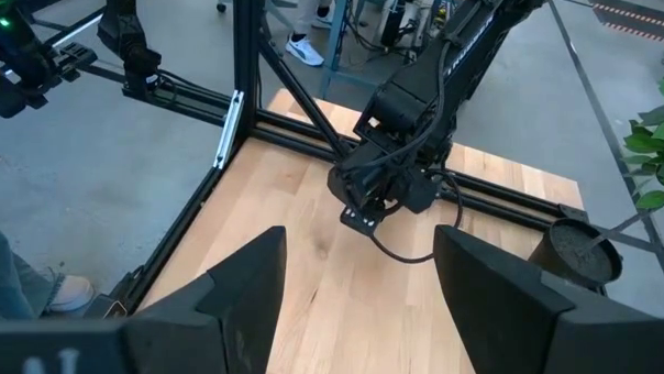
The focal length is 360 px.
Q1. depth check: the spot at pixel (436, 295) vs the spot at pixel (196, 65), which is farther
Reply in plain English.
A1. The spot at pixel (196, 65), by depth.

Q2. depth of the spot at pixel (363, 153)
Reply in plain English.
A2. It's roughly 456 mm from the lens.

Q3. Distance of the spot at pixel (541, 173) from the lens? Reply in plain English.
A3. Around 851 mm.

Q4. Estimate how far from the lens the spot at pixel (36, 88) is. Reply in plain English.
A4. The depth is 515 mm.

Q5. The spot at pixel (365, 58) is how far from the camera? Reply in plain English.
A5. 2479 mm.

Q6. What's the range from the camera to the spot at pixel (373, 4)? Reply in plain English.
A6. I'd estimate 3039 mm.

